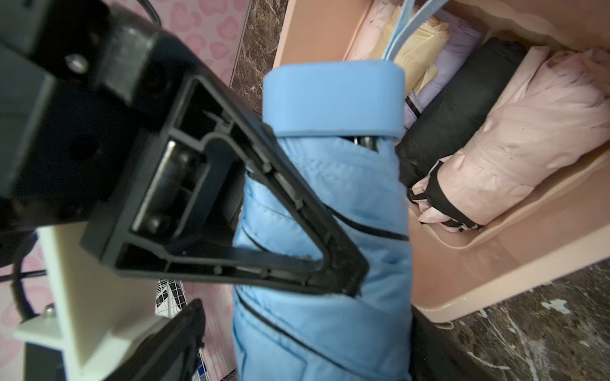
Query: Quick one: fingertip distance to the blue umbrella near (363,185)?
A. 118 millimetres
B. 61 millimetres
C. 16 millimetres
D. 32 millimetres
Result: B. 61 millimetres
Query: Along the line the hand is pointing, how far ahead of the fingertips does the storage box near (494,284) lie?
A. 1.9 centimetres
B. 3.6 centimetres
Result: B. 3.6 centimetres
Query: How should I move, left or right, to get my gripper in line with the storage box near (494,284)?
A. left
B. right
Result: B. right
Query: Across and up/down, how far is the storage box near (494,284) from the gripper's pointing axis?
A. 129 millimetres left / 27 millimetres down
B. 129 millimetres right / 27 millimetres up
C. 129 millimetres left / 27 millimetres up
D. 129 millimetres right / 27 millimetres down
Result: D. 129 millimetres right / 27 millimetres down
